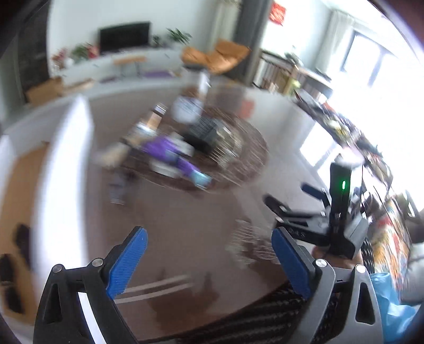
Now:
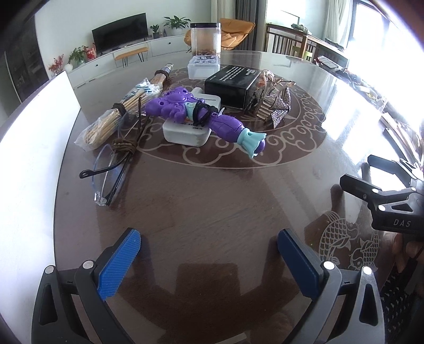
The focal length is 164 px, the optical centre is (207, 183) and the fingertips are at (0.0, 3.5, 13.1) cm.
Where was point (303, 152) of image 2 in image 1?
[235, 184]
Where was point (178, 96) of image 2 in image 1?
[161, 145]
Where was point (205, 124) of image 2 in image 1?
[176, 166]
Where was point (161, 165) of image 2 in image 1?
[149, 185]
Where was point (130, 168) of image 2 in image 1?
[131, 184]
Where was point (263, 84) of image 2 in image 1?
[222, 138]
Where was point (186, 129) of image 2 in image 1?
[164, 166]
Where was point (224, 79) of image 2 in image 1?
[197, 133]
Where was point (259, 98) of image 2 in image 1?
[217, 148]
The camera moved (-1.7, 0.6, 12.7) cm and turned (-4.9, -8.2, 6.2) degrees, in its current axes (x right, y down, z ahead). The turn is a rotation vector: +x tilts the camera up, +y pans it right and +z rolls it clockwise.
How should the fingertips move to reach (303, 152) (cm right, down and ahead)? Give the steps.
Match in image 1: (235, 184)
Lens distortion: too large to triangulate
Depth by eye ≈ 16.3 cm
Right of the camera ≈ 11.0 cm
Down from the camera ≈ -3.7 cm
From the fingertips = (right, down, depth) - fingertips = (11.0, -3.7, 16.3) - (0.0, 3.5, 13.1) = (11.0, -7.2, 3.2) cm
Between the fingers? no
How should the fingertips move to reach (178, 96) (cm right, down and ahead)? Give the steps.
Match in image 1: (161, 145)
Lens distortion: too large to triangulate
Depth by eye ≈ 15.1 cm
Right of the camera ≈ -3.1 cm
Down from the camera ≈ -9.1 cm
From the fingertips = (right, down, depth) - fingertips = (-3.1, -9.1, 15.1) - (0.0, 3.5, 13.1) = (-3.1, -12.6, 2.0) cm
Between the fingers? no
